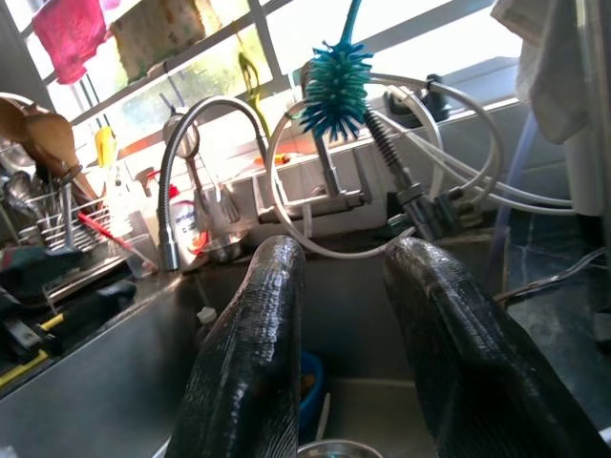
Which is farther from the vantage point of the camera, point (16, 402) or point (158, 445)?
point (158, 445)

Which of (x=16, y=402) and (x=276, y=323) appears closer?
(x=276, y=323)

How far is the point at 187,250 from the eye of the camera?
0.68m

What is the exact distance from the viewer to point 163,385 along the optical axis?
0.61 metres

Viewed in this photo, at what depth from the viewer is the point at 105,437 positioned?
53.0 cm

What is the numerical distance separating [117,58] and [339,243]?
58.2cm

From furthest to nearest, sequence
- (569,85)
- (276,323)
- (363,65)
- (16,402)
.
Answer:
(16,402) > (363,65) > (569,85) > (276,323)

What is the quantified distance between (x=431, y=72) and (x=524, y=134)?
0.15 meters

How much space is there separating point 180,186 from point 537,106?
583 millimetres

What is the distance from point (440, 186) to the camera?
460 millimetres

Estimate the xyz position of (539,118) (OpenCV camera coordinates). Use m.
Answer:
(0.191, -0.081, 0.301)

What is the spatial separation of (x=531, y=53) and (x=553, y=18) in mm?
67

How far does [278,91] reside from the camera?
23.36 inches

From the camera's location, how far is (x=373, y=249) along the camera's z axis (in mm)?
499

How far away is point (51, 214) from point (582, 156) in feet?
2.66

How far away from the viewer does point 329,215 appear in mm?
572

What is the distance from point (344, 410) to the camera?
0.54 m

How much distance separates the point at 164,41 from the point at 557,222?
2.148ft

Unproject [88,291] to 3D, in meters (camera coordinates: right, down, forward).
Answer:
(-0.453, 0.151, 0.788)

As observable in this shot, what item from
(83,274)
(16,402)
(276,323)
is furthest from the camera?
(83,274)

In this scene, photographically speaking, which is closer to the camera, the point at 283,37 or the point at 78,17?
the point at 283,37

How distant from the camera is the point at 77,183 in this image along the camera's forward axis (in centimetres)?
73.4

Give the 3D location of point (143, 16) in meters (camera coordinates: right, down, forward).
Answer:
(-0.280, -0.357, 0.659)
